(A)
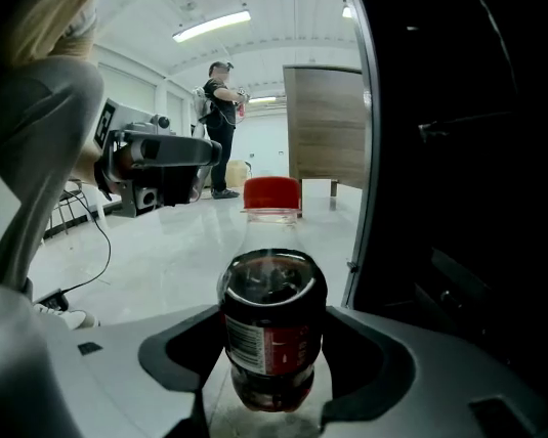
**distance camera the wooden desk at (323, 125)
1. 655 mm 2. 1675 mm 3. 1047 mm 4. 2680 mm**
1

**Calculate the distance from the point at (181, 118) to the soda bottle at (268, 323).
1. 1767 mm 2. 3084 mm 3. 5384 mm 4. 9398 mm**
3

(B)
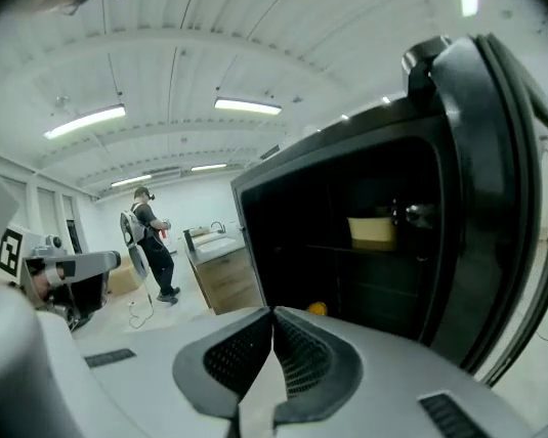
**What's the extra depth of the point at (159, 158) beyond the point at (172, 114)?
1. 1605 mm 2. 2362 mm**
1

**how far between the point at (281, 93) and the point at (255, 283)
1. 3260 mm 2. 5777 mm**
1

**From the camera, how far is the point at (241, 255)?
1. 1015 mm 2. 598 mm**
1

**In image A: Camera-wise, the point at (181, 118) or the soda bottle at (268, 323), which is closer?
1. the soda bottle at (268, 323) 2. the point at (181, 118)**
1

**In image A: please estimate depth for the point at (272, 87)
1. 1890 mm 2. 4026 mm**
2

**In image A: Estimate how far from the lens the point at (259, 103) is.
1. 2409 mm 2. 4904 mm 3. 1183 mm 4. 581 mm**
2

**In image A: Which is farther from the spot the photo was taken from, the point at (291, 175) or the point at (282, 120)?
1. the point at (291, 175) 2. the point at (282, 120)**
2

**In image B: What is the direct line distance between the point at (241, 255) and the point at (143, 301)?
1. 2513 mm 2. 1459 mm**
1

